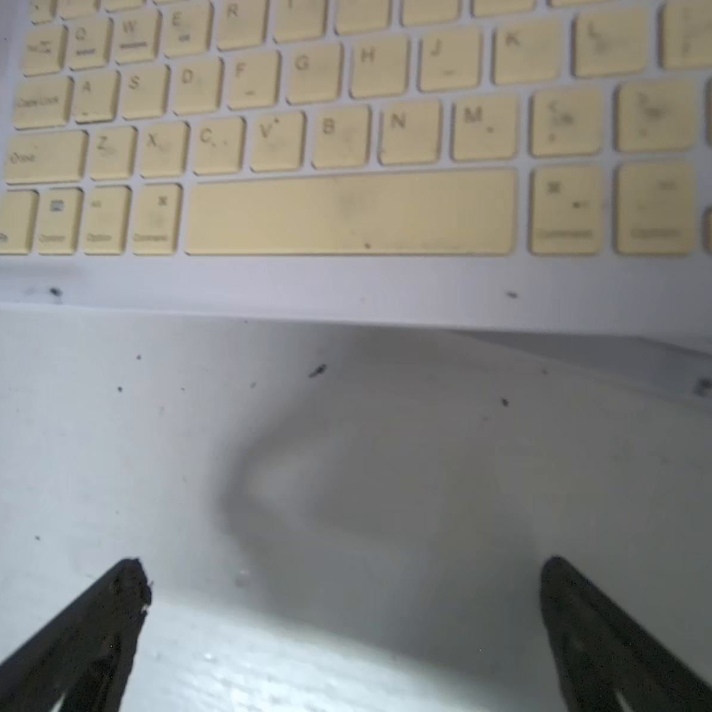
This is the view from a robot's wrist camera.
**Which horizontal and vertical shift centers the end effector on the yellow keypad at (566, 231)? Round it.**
5 cm to the right, then 7 cm up

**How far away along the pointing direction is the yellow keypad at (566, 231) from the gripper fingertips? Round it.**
2 cm

